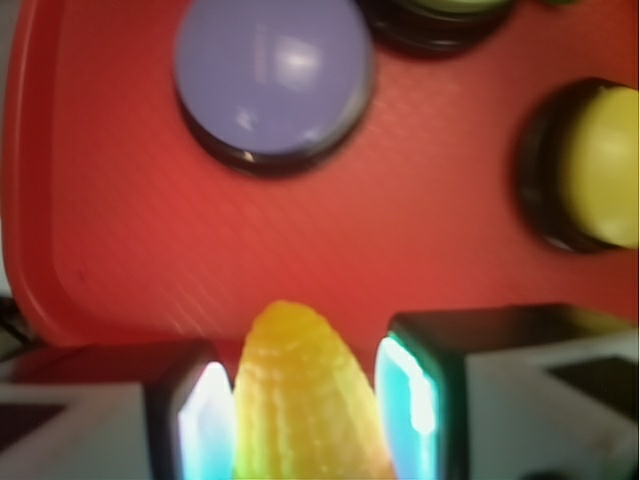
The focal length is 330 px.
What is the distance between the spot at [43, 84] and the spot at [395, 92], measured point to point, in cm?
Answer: 16.5cm
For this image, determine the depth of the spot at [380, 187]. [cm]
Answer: 15.2cm
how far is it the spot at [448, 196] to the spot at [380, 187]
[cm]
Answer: 3.2cm
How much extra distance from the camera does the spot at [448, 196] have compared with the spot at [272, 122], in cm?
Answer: 3.2cm
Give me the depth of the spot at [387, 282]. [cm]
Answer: 16.0cm
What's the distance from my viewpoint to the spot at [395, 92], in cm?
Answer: 14.5cm
